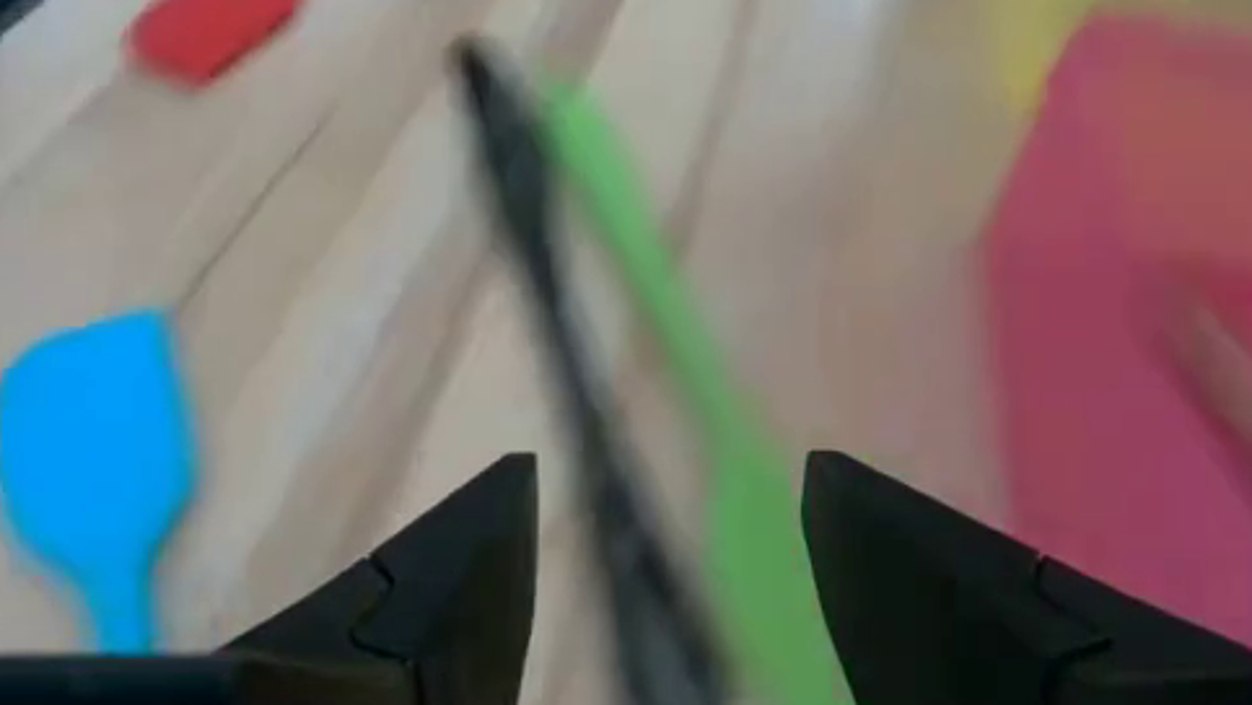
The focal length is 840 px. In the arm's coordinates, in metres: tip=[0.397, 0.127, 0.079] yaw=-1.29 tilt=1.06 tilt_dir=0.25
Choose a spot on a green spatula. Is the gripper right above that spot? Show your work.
Green spatula: pixel (758, 568)
Where the gripper would land: (621, 678)
Offset right in the picture ~ 0.030 m
Offset up in the picture ~ 0.022 m
Picture right, in the arm's axes = (cos(yaw), sin(yaw)) = (cos(-1.29), sin(-1.29)) = (0.277, -0.961)
Picture up, in the arm's axes = (-sin(yaw), cos(yaw)) = (0.961, 0.277)
Move = offset right * picture right + offset up * picture up = 0.030 * (0.277, -0.961) + 0.022 * (0.961, 0.277) = (0.029, -0.023) m
New position = tip + move = (0.397, 0.127) + (0.029, -0.023) = (0.426, 0.104) m
Distance to move = sqrt(0.029**2 + (-0.023)**2) = 0.037 m
Lined up (within 0.02 m)? 0.037 >= 0.02, so no
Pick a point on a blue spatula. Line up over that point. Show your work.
Blue spatula: pixel (92, 418)
Where the gripper would land: (621, 678)
Offset right in the picture ~ -0.120 m
Offset up in the picture ~ 0.051 m
Picture right, in the arm's axes = (cos(yaw), sin(yaw)) = (cos(-1.29), sin(-1.29)) = (0.277, -0.961)
Picture up, in the arm's axes = (-sin(yaw), cos(yaw)) = (0.961, 0.277)
Move = offset right * picture right + offset up * picture up = -0.120 * (0.277, -0.961) + 0.051 * (0.961, 0.277) = (0.016, 0.129) m
New position = tip + move = (0.397, 0.127) + (0.016, 0.129) = (0.413, 0.256) m
Distance to move = sqrt(0.016**2 + 0.129**2) = 0.130 m
Already lined up (within 0.02 m)? 0.130 >= 0.02, so no
